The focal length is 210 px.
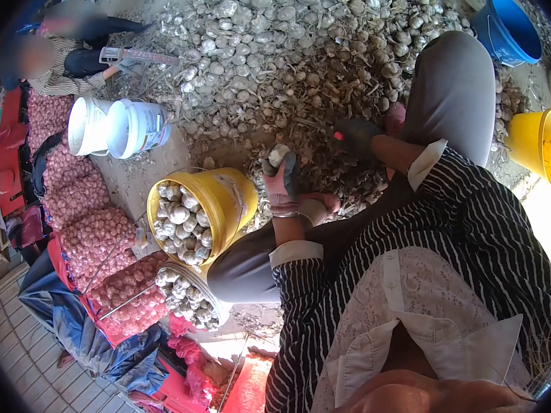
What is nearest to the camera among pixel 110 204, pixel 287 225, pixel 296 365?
pixel 296 365

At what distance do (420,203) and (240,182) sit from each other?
57.9cm

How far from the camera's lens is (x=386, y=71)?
0.45 meters

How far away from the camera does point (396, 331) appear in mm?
163

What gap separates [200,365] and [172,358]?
1010mm

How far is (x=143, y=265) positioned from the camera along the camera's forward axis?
840 mm

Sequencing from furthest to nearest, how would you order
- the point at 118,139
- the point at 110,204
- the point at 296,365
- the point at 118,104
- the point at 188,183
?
1. the point at 110,204
2. the point at 118,139
3. the point at 118,104
4. the point at 188,183
5. the point at 296,365

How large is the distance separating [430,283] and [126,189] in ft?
5.05

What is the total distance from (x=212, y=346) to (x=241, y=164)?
163.2cm

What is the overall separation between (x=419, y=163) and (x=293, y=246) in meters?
0.29

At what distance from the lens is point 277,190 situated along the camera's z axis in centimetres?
43.5

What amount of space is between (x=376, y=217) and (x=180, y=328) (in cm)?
178.0

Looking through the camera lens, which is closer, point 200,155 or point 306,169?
point 306,169

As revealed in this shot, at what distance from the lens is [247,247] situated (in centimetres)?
50.6

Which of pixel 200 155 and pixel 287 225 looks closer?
pixel 287 225

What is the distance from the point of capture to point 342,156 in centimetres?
63.0

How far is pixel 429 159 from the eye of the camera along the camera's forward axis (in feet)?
0.87

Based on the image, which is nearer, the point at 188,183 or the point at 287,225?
the point at 287,225

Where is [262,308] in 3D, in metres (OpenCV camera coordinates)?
(-0.078, 0.573, 1.087)

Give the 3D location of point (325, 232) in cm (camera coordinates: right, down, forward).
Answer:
(11.4, 6.1, 47.8)

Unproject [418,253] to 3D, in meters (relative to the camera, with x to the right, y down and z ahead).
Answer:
(0.203, 0.069, 0.246)

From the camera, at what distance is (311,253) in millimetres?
425

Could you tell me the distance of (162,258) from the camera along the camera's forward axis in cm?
95.7
